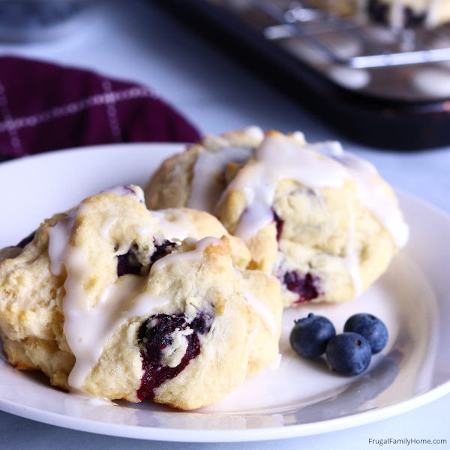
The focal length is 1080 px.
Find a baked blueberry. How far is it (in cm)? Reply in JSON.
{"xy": [163, 339], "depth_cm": 29.6}
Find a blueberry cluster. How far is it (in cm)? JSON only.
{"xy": [342, 344], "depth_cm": 32.9}
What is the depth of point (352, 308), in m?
0.37
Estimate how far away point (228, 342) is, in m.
0.30
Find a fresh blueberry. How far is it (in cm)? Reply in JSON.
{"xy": [311, 335], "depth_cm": 33.4}
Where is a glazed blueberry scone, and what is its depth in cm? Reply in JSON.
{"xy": [298, 212], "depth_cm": 35.5}
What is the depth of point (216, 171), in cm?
36.9
